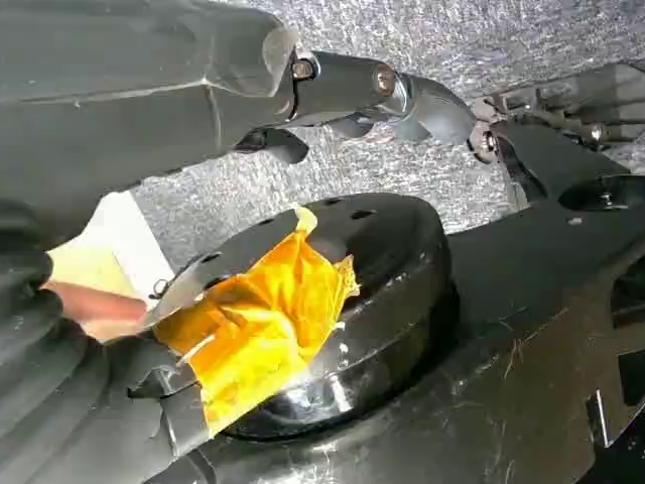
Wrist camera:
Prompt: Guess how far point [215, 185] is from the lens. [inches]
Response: 50.1

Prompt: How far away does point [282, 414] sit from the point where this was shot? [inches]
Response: 5.2

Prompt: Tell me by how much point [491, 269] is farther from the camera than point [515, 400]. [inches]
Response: 1.4

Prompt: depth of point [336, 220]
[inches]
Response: 6.6

